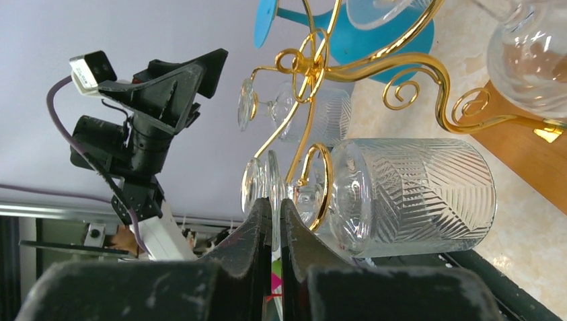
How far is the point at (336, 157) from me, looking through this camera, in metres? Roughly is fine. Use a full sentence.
The range from the camera to the point at (336, 157) is 0.16 metres.

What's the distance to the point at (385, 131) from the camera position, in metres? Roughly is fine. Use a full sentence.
The point at (385, 131) sits 0.62 metres from the camera.

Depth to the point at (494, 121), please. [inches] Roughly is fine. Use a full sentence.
Along the camera's viewing axis, the point at (494, 121) is 12 inches out.

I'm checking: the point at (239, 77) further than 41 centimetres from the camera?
Yes.

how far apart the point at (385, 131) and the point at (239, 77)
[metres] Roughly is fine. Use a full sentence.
The 3D distance between the point at (385, 131) and the point at (239, 77) comes to 0.38 metres.

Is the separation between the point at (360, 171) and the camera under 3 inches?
No.

